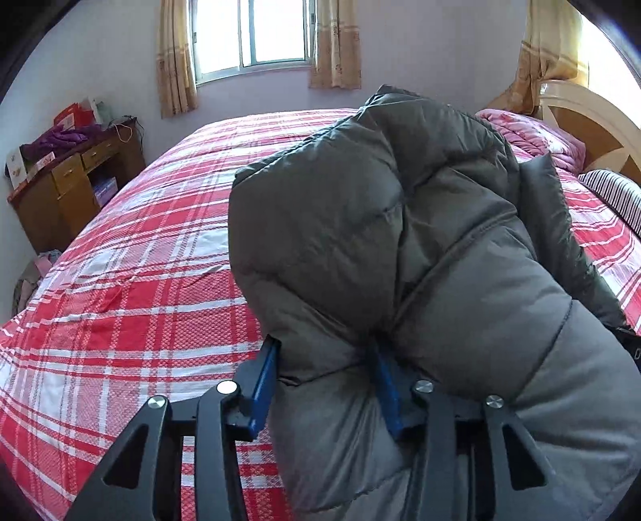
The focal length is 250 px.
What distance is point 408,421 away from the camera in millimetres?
61

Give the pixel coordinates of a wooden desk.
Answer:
(67, 192)

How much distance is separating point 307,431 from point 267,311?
56mm

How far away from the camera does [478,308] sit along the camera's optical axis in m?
0.086

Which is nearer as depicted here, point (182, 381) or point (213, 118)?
point (182, 381)

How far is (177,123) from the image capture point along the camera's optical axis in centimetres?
148.0

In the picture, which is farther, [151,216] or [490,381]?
[151,216]

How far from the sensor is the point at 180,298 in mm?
175

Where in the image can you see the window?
(256,36)

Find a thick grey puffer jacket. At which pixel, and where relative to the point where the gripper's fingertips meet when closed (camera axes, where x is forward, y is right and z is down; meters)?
[400, 240], offset (-0.026, 0.035, -0.051)

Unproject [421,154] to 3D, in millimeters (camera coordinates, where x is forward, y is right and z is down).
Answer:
(105, 49, -61)

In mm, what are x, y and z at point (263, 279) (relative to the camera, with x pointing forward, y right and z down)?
(110, -27, 2)

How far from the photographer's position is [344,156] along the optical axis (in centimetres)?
10.2

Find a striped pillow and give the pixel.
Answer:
[617,196]

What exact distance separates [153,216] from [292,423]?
31.7cm

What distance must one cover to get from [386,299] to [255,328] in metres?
0.095

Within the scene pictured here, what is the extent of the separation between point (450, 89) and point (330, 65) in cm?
113.5

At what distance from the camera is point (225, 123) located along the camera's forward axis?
2.895 feet

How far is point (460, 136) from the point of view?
0.103m

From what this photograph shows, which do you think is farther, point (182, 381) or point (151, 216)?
point (151, 216)

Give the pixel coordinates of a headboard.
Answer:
(589, 120)

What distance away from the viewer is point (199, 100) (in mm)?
1410

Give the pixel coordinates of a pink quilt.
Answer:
[533,136]
